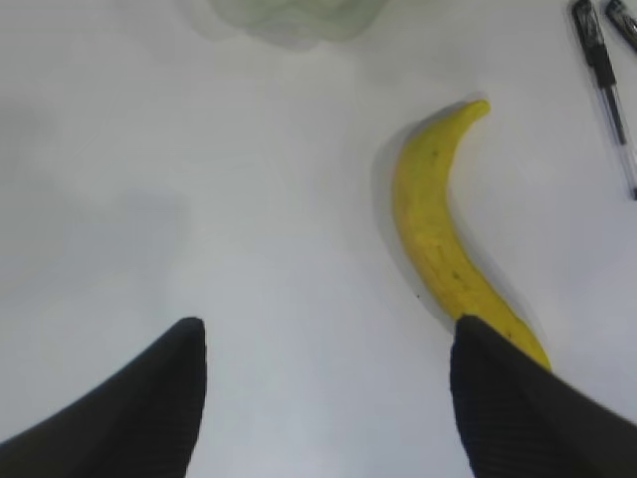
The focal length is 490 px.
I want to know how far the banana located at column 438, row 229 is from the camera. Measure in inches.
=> Its depth is about 12.3 inches.
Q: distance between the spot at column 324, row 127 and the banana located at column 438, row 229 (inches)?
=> Close to 4.4 inches.
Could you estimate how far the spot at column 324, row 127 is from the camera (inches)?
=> Close to 13.9 inches.
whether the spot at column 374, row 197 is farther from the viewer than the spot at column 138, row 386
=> yes
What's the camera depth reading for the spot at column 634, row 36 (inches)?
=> 13.4 inches from the camera.
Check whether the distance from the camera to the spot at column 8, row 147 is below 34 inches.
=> yes
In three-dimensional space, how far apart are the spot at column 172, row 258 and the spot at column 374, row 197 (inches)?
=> Just about 6.0 inches.
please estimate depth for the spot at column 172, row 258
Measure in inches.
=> The camera is 14.0 inches from the spot at column 172, row 258.
